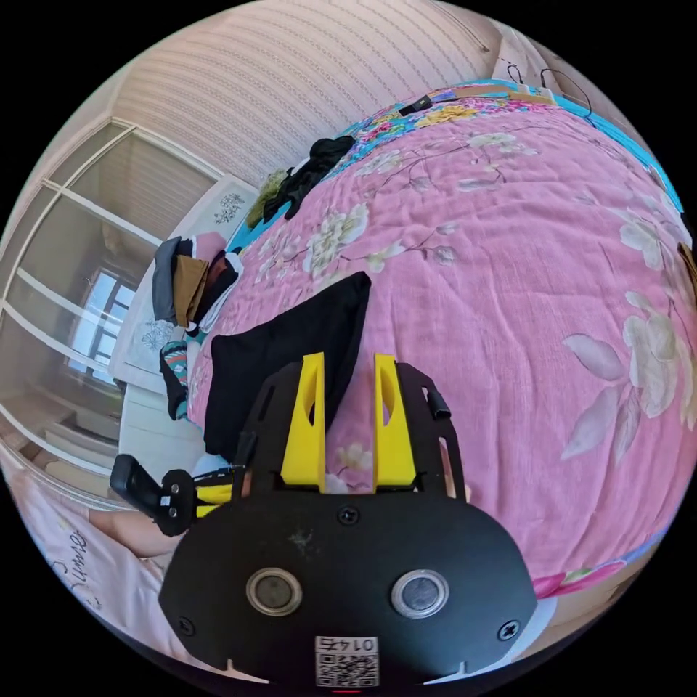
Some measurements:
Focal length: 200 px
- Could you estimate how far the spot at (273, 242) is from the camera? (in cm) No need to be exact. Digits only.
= 63
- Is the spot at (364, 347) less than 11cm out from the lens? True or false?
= false
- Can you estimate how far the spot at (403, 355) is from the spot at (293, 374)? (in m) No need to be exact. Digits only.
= 0.12
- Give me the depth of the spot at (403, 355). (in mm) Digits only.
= 191
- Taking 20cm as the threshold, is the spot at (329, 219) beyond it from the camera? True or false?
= true
